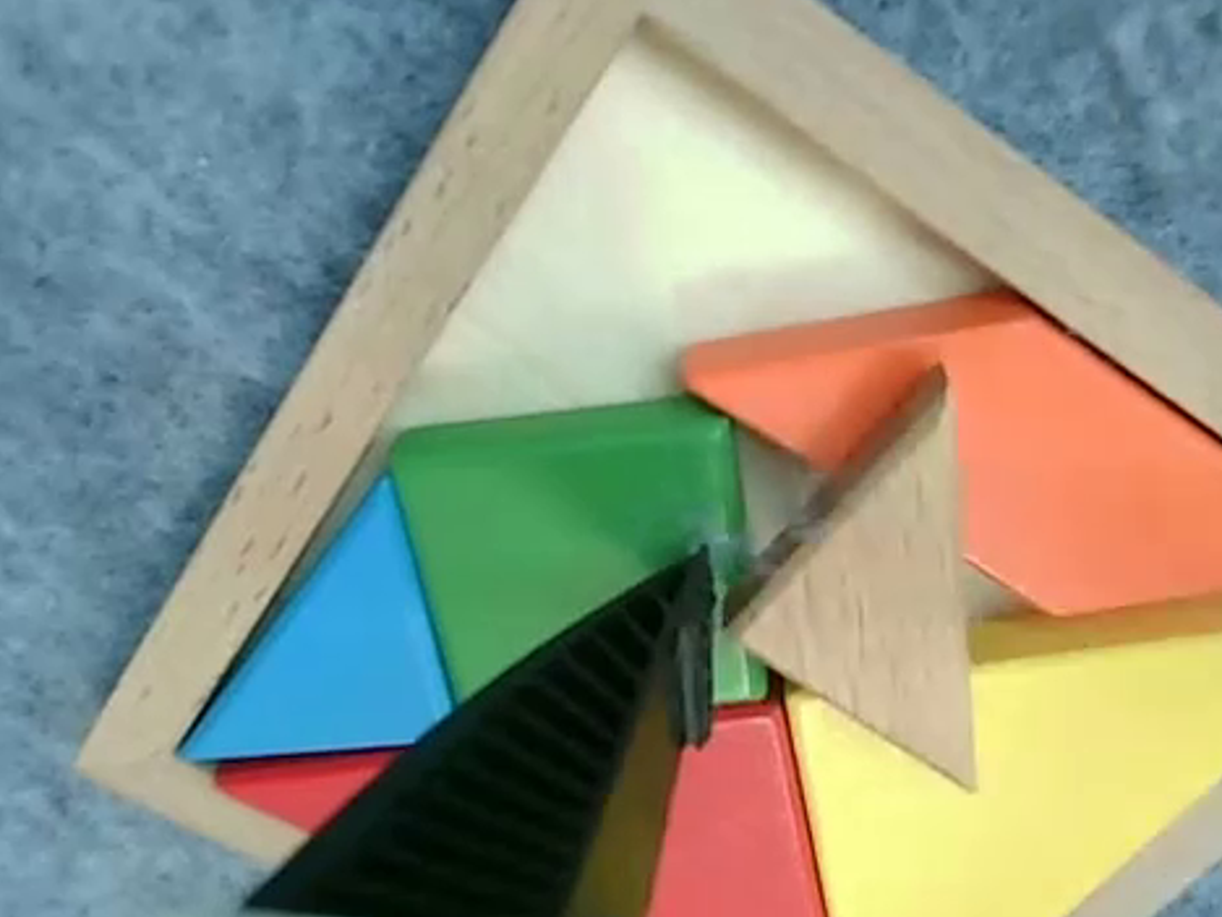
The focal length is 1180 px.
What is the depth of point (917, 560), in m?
0.118
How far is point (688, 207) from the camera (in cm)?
11.6
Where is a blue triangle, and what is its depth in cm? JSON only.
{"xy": [340, 672], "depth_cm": 13.1}
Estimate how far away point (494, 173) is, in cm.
10.8
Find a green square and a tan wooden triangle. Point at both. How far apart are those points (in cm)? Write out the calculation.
Green square: at (544, 510), depth ≈ 12.3 cm
Tan wooden triangle: at (849, 612), depth ≈ 11.8 cm
Offset across the image ≈ 3.3 cm
Depth offset = 12.3 - 11.8 = 0.5 cm
Distance = sqrt(offset across the image^2 + depth offset^2) = sqrt(3.3^2 + 0.5^2) = 3.3 cm
